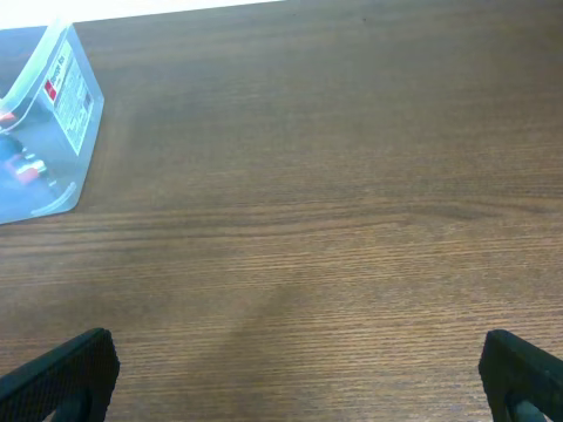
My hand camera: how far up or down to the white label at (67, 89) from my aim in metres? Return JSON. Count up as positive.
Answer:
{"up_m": 0.034}
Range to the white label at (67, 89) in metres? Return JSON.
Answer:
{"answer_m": 0.299}
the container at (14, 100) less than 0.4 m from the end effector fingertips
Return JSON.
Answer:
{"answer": true}
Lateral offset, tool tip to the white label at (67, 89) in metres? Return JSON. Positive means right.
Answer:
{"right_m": -0.183}
